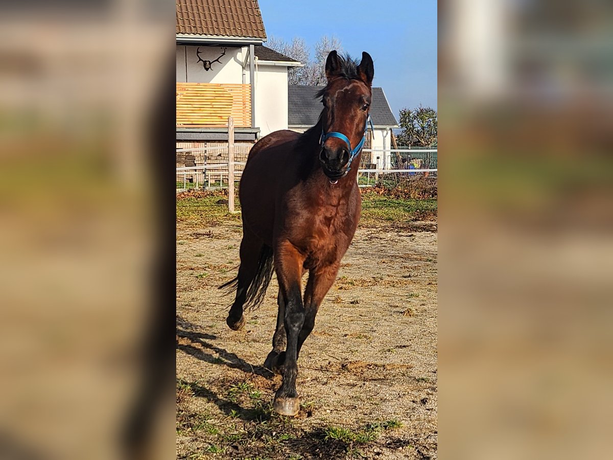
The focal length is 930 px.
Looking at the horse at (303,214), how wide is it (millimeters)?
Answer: Approx. 627mm.
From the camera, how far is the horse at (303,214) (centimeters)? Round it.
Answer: Approx. 482cm.
